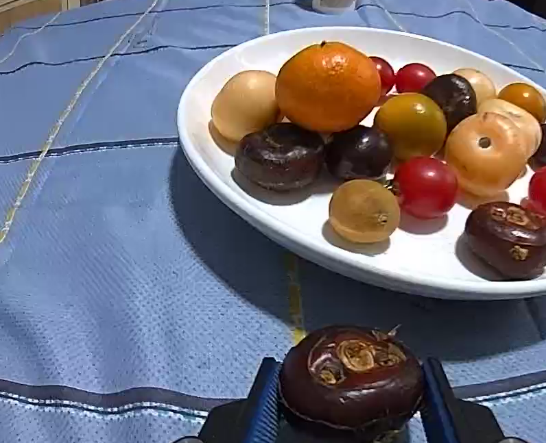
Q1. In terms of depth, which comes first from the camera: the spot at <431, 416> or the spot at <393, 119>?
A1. The spot at <431, 416>.

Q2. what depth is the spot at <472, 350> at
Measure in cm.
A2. 14.6 centimeters.

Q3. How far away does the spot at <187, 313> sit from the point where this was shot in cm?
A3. 16.1 centimeters.

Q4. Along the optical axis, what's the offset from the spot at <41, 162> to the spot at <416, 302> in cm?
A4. -7.6 centimeters.

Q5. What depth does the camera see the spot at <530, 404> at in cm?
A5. 12.6 centimeters.

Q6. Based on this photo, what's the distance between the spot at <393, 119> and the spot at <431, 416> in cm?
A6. 15.1 centimeters.

